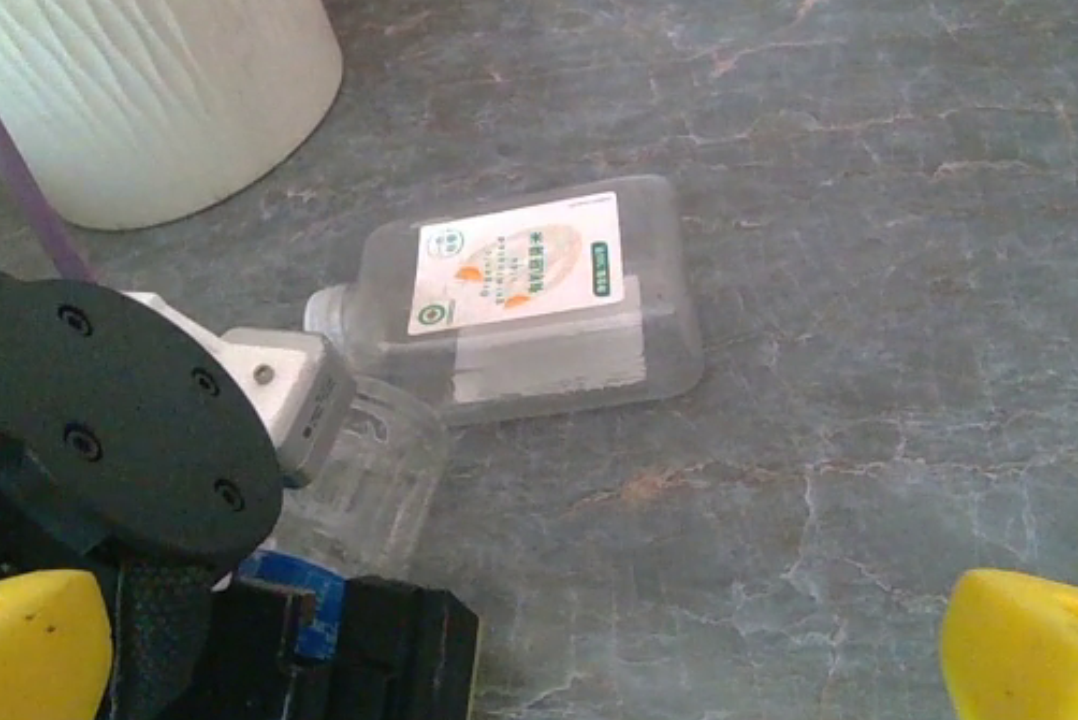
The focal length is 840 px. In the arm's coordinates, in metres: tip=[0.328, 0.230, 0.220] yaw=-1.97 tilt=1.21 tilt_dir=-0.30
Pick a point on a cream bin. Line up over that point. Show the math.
Cream bin: pixel (84, 20)
Going straight down, the gripper lands: below the image
Gap right in the image: about -0.235 m
Gap up in the image: about 0.336 m
Image right, in the arm's axes = (cos(yaw), sin(yaw)) = (cos(-1.97), sin(-1.97)) = (-0.389, -0.921)
Image up, in the arm's axes = (-sin(yaw), cos(yaw)) = (0.921, -0.389)
Move = gap right * image right + gap up * image up = -0.235 * (-0.389, -0.921) + 0.336 * (0.921, -0.389) = (0.401, 0.086) m
Target = tip + move = (0.328, 0.230) + (0.401, 0.086) = (0.729, 0.316) m
Length of the move = sqrt(0.401^2 + 0.086^2) = 0.410 m
Lined up already (within 0.02 m)? 0.410 >= 0.02, so no
